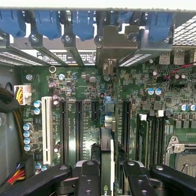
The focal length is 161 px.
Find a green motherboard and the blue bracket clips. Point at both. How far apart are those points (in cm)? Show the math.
Green motherboard: at (86, 134), depth ≈ 21.5 cm
Blue bracket clips: at (82, 20), depth ≈ 8.4 cm
Gap in the image plane ≈ 8.9 cm
Depth gap = 21.5 - 8.4 = 13.1 cm
Straight-line distance = √(gap in the image plane² + depth gap²) = √(8.9² + 13.1²) = 15.8 cm
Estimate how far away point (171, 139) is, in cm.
21.8
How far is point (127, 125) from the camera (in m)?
0.21
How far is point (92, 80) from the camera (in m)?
0.21
